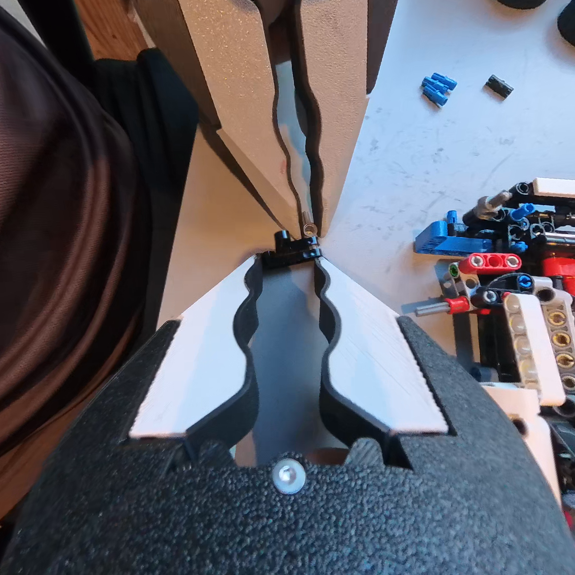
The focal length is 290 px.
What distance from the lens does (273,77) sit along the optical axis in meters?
0.108

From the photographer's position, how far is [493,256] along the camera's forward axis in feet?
0.419

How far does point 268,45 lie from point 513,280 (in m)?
0.136

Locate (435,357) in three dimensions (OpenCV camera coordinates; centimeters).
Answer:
(4.1, 1.9, 8.0)

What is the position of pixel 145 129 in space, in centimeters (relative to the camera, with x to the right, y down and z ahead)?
(-13.2, -14.8, 27.6)

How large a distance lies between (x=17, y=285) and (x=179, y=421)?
152mm

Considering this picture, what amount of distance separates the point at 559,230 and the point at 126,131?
34.0cm

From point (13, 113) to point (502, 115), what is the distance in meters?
0.277

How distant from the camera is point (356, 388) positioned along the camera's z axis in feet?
0.235

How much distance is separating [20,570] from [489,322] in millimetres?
170

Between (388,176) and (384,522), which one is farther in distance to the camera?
(388,176)

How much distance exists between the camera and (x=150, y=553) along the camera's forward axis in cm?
4.3

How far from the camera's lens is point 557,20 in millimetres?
193

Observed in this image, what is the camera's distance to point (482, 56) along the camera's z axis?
0.616 ft

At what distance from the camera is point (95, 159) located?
0.202m

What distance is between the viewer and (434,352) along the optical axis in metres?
0.082

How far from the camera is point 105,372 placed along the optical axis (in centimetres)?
21.9

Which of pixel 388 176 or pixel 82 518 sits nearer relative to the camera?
pixel 82 518

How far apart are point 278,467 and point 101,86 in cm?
38.4

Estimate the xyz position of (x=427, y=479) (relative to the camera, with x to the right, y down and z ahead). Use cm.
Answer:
(2.5, 3.4, 5.1)

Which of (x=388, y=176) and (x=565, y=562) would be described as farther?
(x=388, y=176)
